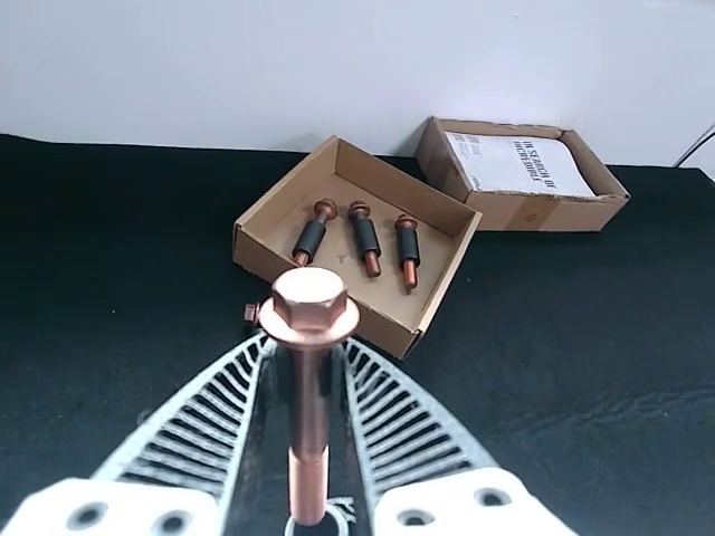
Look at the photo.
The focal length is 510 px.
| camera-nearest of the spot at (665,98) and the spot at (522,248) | the spot at (522,248) |
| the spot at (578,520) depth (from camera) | 34.5 cm |
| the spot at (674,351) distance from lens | 49.1 cm |
